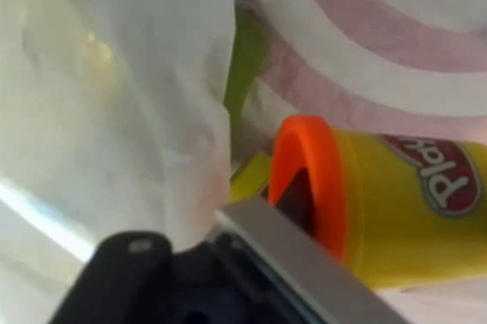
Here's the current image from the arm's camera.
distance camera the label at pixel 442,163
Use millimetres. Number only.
159
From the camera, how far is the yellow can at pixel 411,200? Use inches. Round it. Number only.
6
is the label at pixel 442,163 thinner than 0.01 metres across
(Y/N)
N
